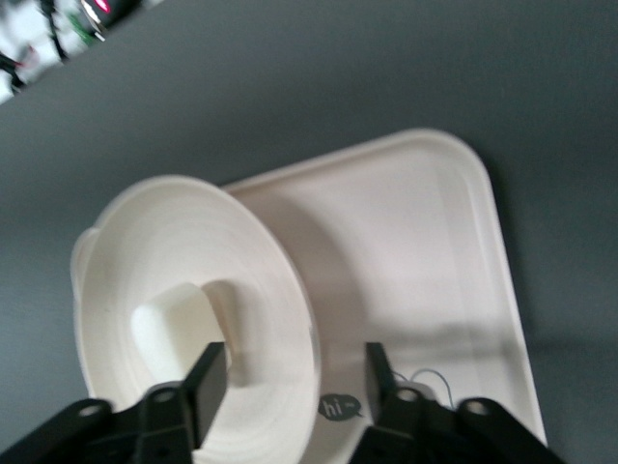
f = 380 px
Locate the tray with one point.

column 416, row 251

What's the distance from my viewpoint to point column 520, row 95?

18.3 centimetres

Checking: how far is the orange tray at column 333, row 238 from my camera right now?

The camera can't see the orange tray from here.

